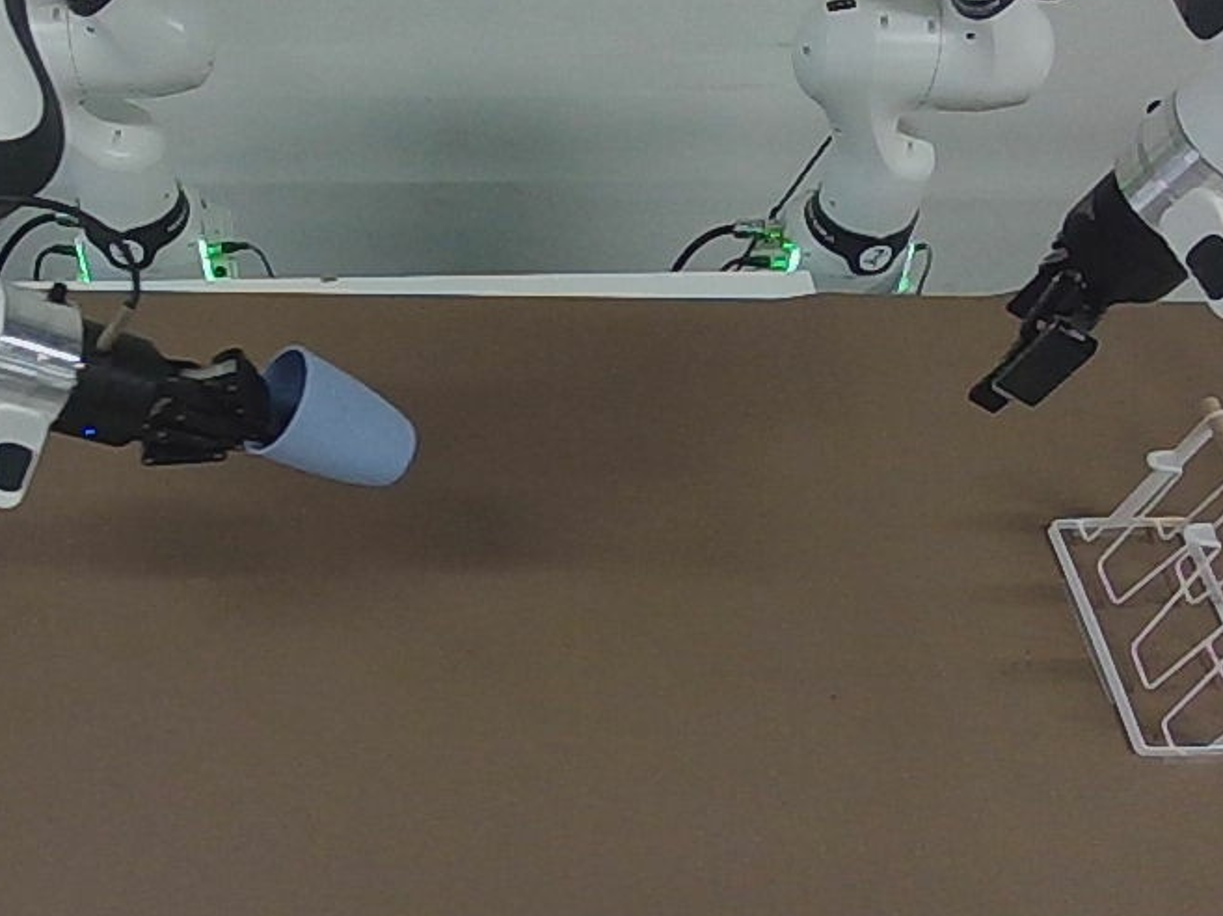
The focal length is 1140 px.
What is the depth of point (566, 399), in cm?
116.5
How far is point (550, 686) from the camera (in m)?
0.973
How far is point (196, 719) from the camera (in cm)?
94.8
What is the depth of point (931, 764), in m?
0.934
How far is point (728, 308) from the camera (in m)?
1.241
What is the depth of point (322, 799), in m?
0.911
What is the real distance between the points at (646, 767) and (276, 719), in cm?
30.8
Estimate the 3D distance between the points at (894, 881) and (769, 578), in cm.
28.2
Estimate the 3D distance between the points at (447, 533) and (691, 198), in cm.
110.5
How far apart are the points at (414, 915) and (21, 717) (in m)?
0.365
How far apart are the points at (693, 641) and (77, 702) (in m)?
0.526
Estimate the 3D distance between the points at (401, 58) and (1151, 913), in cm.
142.9
